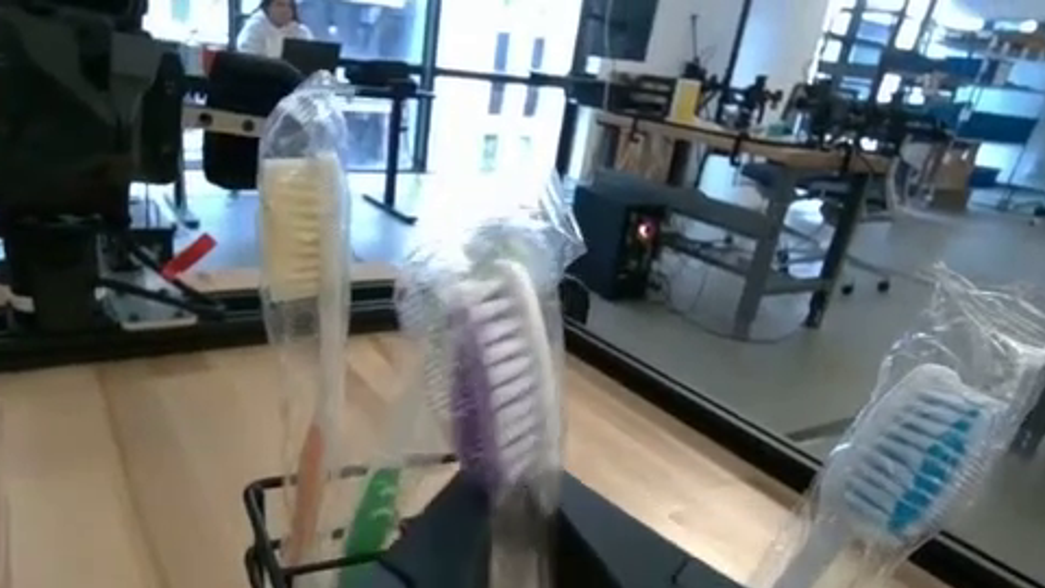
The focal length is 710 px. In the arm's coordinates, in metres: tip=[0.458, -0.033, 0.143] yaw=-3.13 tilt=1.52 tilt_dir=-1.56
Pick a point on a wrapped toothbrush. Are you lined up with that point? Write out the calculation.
Wrapped toothbrush: at (499, 414)
Where the gripper would land if lowered straight down: (524, 505)
Error right in the image ≈ -0.006 m
Error up in the image ≈ -0.004 m
Image right, in the arm's axes = (cos(yaw), sin(yaw)) = (cos(-3.13), sin(-3.13)) = (-1.000, -0.012)
Image up, in the arm's axes = (-sin(yaw), cos(yaw)) = (0.012, -1.000)
Move = error right * image right + error up * image up = -0.006 * (-1.000, -0.012) + (-0.004) * (0.012, -1.000) = (0.006, 0.004) m
New position = tip + move = (0.458, -0.033) + (0.006, 0.004) = (0.464, -0.029) m
Distance to move = sqrt(0.006^2 + 0.004^2) = 0.007 m
Lined up (within 0.02 m)? 0.007 < 0.02, so yes
